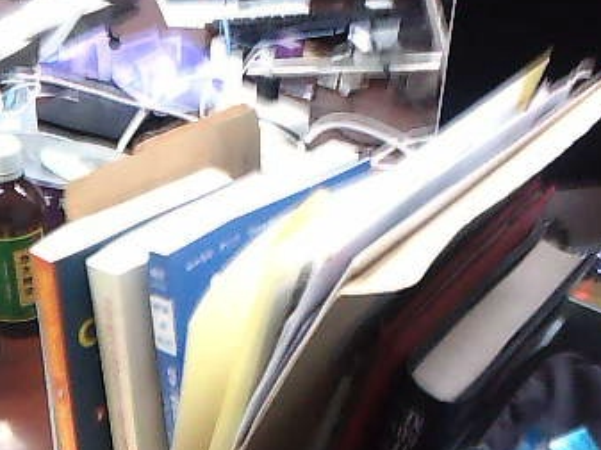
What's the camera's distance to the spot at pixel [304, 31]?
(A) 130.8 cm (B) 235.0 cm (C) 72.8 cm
A
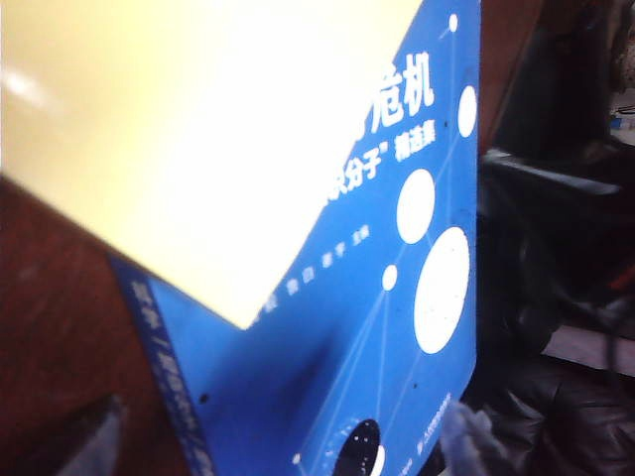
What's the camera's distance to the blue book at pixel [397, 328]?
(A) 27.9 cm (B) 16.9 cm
B
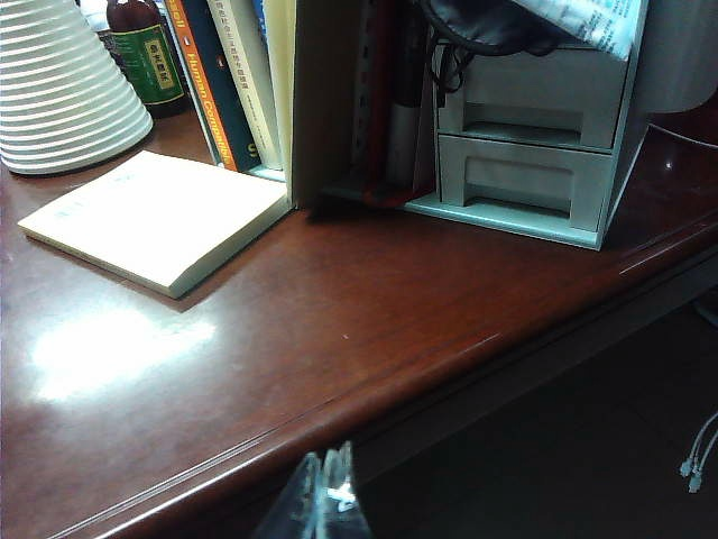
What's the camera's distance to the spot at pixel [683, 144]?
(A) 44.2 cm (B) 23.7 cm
A
